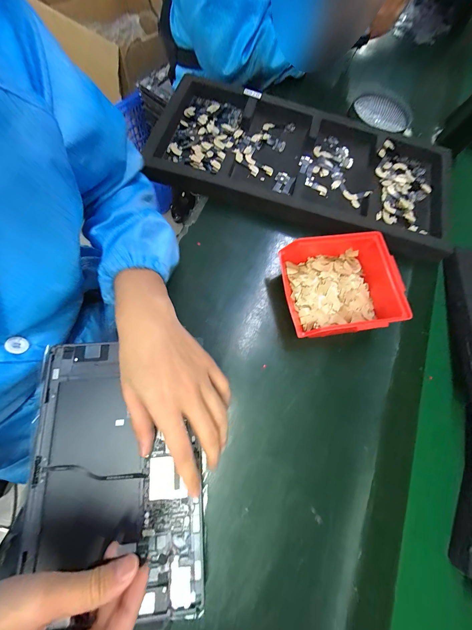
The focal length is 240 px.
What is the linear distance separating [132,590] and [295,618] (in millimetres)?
187

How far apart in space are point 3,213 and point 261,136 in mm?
388

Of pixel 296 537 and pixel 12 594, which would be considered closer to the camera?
pixel 12 594

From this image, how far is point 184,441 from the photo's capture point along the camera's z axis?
0.698 ft

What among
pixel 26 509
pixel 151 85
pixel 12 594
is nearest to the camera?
pixel 12 594

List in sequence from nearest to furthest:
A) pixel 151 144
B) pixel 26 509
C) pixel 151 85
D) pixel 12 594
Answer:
1. pixel 12 594
2. pixel 26 509
3. pixel 151 144
4. pixel 151 85

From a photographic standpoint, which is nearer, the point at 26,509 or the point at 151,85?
the point at 26,509

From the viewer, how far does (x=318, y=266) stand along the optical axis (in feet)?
1.06

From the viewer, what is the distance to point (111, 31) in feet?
3.68

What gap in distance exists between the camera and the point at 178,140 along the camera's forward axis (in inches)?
15.55

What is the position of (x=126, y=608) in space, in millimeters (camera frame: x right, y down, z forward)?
(-78, 210, 170)

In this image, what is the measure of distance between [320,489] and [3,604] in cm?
27.5

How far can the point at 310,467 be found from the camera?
27.9 cm

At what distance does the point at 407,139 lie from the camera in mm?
411

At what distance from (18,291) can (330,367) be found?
363 mm

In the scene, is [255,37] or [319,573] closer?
[319,573]

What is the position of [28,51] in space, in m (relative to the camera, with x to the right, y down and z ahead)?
(-0.146, -0.185, 0.167)

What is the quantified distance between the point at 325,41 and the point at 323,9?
0.247 ft

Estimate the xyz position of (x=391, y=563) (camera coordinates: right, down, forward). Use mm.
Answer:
(183, 292, 280)

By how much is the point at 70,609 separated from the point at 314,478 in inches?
9.22

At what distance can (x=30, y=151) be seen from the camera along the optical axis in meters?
0.17

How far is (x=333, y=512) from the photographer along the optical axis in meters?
0.27

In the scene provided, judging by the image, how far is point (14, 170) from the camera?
18.0 cm
